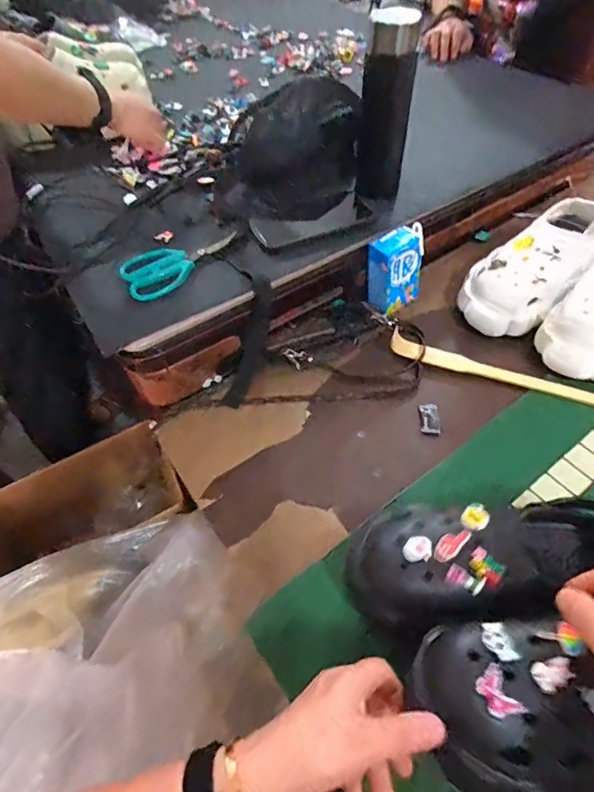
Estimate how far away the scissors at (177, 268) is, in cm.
59.6
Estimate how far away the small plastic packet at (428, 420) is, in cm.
57.6
